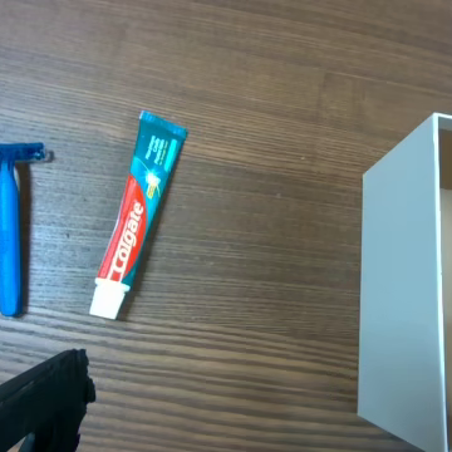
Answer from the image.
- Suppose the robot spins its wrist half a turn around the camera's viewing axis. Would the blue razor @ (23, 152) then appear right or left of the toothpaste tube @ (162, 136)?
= right
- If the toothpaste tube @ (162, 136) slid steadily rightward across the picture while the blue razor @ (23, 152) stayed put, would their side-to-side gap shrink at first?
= no
